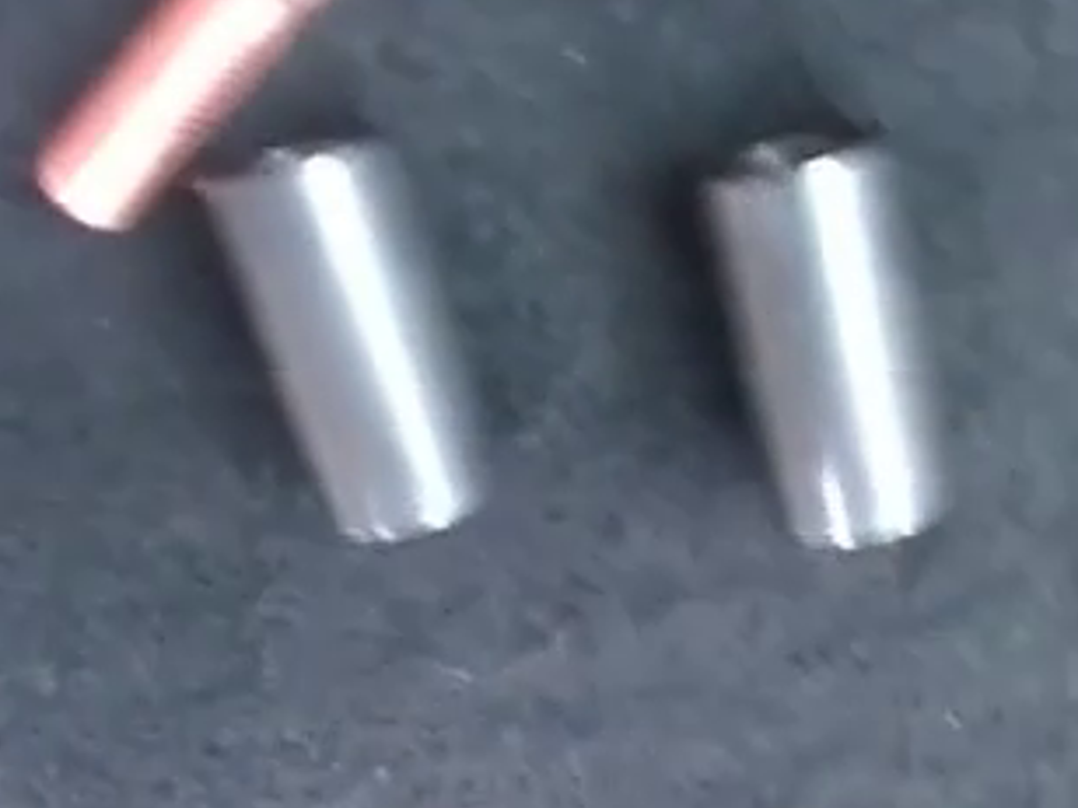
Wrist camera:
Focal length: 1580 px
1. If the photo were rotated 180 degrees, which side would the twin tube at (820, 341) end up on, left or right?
left
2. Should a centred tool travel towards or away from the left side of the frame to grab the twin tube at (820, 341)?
away from
